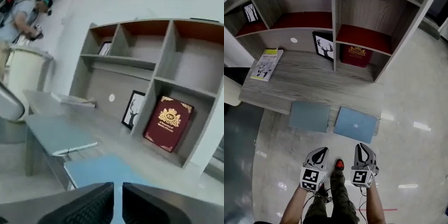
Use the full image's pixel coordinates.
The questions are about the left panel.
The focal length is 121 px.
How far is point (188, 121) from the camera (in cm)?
46.1
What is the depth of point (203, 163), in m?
0.45
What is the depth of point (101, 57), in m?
0.68
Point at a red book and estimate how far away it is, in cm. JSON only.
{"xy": [170, 124], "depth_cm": 50.7}
